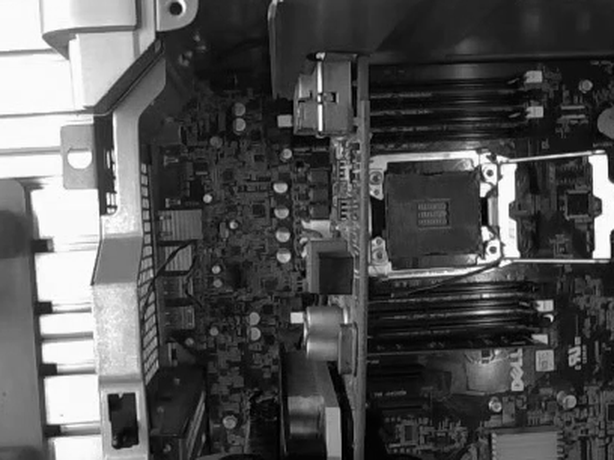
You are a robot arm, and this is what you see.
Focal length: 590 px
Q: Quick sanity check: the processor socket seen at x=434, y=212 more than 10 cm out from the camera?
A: Yes.
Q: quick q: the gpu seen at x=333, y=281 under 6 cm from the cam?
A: No.
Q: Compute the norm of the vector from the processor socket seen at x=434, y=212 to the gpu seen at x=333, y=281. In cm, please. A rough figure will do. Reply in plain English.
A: A straight line from the processor socket seen at x=434, y=212 to the gpu seen at x=333, y=281 would be 25 cm long.
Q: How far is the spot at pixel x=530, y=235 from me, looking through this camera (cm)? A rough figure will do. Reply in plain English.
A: In camera coordinates, the spot at pixel x=530, y=235 has a depth of 37 cm.
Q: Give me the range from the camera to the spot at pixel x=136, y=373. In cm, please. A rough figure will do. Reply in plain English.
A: Measured from the camera, the spot at pixel x=136, y=373 is 21 cm away.
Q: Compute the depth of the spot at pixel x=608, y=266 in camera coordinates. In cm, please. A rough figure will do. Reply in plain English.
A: Judging by eye, the spot at pixel x=608, y=266 is 37 cm from the camera.
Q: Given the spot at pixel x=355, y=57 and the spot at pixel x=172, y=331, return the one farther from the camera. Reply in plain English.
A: Looking at the spot at pixel x=355, y=57 and the spot at pixel x=172, y=331, the one further back is the spot at pixel x=172, y=331.
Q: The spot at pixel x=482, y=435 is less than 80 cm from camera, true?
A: Yes.
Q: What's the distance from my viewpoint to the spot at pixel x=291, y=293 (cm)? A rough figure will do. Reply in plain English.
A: In this image, the depth of the spot at pixel x=291, y=293 is roughly 36 cm.
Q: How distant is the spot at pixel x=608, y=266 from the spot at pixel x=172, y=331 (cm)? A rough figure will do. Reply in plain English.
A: The distance separating the spot at pixel x=172, y=331 and the spot at pixel x=608, y=266 is roughly 27 cm.
